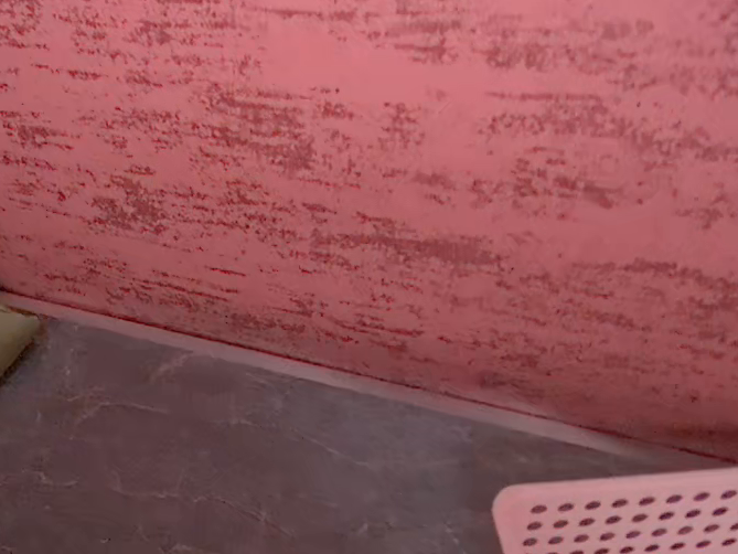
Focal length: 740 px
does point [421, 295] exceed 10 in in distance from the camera yes
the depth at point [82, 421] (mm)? roughly 558 mm
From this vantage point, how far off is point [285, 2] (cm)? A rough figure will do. roughly 45 cm
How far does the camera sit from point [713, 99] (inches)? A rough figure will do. roughly 17 in
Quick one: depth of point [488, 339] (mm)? roughly 580 mm
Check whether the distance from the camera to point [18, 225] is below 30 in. yes
